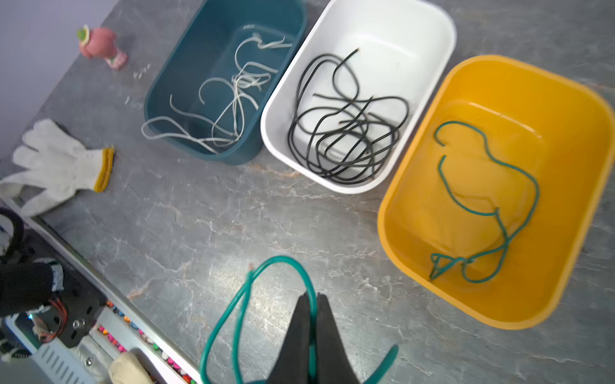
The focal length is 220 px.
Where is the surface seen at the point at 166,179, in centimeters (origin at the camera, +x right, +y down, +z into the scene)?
(-22.8, -0.8, 33.9)

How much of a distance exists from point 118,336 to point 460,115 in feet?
1.807

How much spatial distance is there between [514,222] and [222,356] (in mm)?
390

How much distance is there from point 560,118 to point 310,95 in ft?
0.979

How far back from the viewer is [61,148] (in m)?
0.362

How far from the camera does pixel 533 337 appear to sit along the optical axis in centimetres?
23.5

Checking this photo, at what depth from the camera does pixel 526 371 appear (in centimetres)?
23.0

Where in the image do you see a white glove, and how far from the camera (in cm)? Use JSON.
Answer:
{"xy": [60, 162], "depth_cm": 35.7}

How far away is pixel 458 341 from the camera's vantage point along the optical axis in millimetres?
244

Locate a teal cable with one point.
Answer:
(503, 228)

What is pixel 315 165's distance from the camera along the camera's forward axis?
0.291 metres

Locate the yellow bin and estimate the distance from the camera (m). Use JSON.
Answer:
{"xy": [519, 282], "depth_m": 0.219}

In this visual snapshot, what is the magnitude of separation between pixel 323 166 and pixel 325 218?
0.223ft

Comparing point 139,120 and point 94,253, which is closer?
point 94,253

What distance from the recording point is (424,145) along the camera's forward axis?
0.287 m

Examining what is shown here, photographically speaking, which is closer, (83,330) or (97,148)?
(83,330)

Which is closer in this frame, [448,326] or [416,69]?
[448,326]

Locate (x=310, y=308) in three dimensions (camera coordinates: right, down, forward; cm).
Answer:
(0.0, 4.4, 8.2)

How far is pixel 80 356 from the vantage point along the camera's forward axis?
298 mm

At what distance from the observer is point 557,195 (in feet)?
0.751
